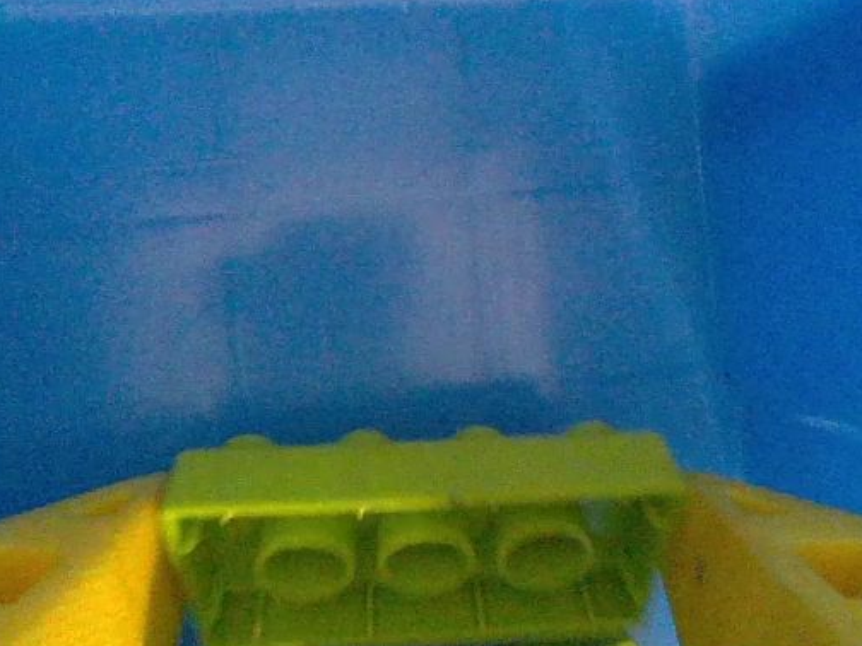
### In the tool frame, where vertically is the tray at pixel (310, 187) compared with the gripper's line of pointing?
3.3 centimetres up.

### From the wrist camera view, is the tray at pixel (310, 187) on the gripper's left side? Return a boolean.
True

### How much approach distance remains between the fingertips and the tray at pixel (310, 187)?
Approx. 4.0 centimetres.

